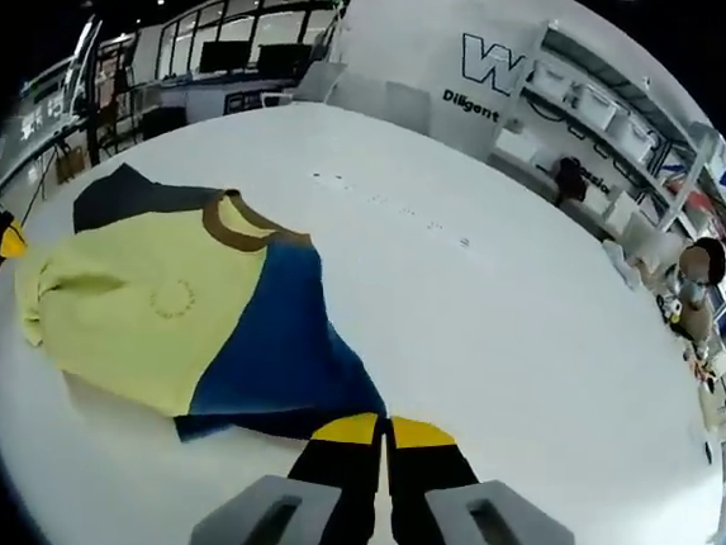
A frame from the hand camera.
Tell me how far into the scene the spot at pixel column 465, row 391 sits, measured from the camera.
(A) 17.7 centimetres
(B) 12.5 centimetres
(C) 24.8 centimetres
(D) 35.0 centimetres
(A) 17.7 centimetres
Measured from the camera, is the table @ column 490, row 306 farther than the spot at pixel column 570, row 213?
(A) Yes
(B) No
(B) No
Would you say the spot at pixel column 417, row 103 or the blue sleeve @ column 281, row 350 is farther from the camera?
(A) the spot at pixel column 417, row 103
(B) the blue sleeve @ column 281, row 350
(A) the spot at pixel column 417, row 103
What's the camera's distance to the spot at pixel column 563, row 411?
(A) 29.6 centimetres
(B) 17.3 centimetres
(B) 17.3 centimetres
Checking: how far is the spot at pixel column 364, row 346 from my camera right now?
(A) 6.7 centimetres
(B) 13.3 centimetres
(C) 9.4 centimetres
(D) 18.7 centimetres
(D) 18.7 centimetres
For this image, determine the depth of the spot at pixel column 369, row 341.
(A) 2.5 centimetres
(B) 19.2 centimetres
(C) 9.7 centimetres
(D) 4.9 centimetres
(B) 19.2 centimetres
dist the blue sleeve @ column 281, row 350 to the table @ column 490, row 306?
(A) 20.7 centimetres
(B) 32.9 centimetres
(A) 20.7 centimetres
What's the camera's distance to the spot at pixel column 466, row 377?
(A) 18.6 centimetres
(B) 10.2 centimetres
(A) 18.6 centimetres
